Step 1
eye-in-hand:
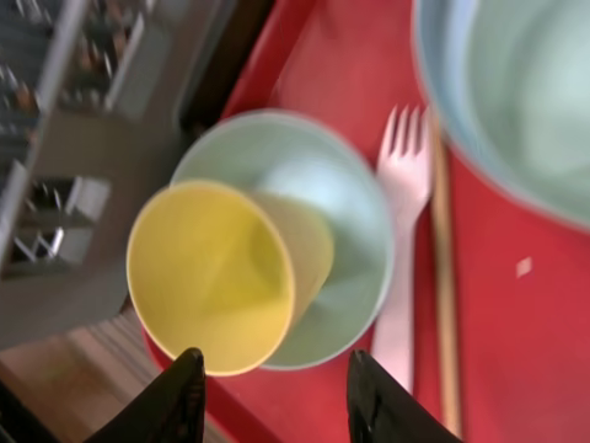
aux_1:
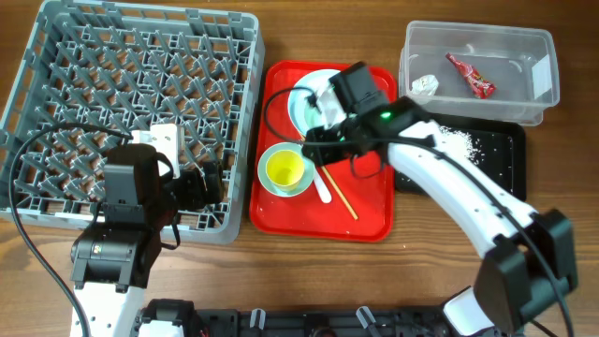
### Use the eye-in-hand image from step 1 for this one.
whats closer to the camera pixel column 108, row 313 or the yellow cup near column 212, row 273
yellow cup near column 212, row 273

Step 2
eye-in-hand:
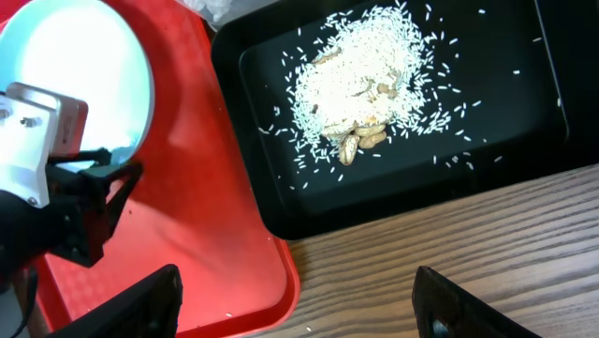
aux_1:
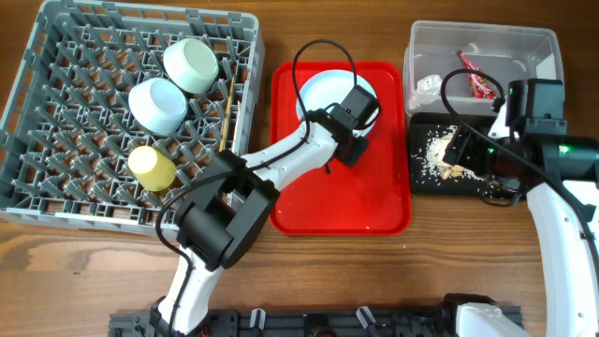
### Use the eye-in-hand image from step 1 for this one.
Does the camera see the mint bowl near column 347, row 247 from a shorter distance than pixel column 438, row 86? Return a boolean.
False

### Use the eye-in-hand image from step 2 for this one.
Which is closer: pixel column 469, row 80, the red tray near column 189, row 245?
pixel column 469, row 80

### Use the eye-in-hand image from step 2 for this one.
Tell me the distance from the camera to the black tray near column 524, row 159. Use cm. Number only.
24.3

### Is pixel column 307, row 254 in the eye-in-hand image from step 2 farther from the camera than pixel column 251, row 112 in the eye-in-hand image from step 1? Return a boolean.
True

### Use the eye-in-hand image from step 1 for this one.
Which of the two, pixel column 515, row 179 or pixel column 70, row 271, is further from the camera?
pixel column 70, row 271

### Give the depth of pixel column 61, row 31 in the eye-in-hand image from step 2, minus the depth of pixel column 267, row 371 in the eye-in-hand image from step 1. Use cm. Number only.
5.4

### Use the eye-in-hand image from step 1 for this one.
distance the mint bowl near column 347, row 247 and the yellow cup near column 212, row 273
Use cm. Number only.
7.4

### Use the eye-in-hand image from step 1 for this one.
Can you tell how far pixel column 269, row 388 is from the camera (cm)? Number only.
24.7

